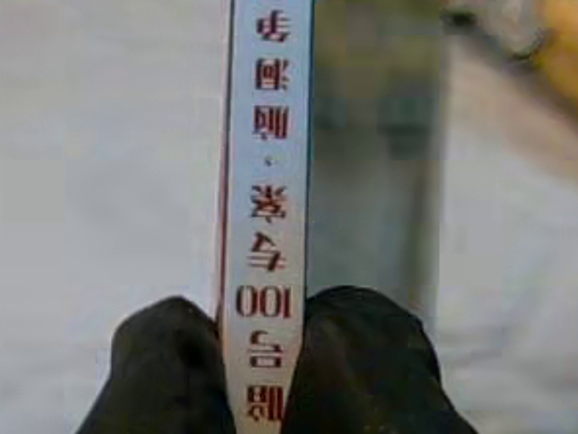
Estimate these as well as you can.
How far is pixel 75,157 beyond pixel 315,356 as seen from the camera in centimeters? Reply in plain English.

Roughly 40 cm farther from the camera.

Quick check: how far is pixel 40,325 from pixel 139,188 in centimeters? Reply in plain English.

About 12 cm apart.

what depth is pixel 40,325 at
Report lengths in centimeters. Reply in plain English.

About 36 cm from the camera.

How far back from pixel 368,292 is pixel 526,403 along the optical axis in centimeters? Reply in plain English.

Around 29 cm, I think.

